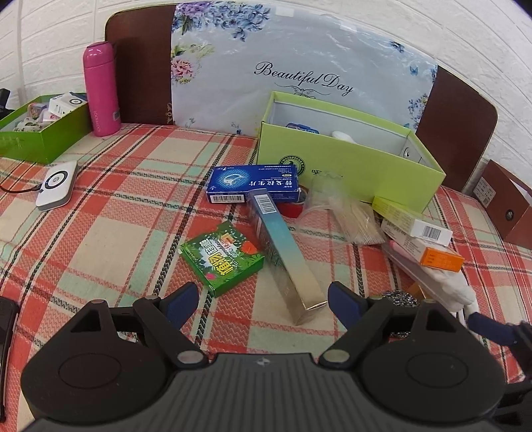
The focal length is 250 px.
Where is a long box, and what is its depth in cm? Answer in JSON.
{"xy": [409, 221], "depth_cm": 23.7}
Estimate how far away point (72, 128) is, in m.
0.35
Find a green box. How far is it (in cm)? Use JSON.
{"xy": [388, 164], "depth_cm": 29.4}
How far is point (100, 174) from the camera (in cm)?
31.0
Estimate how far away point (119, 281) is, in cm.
21.0
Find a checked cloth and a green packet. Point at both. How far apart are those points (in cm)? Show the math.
Checked cloth: pixel (109, 245), depth ≈ 23.5 cm
Green packet: pixel (220, 257), depth ≈ 23.2 cm
Offset in the image plane ≈ 12.9 cm
Depth offset = 23.5 - 23.2 = 0.3 cm
Straight-line distance = √(offset in the image plane² + depth offset²) = √(12.9² + 0.3²) = 12.9 cm
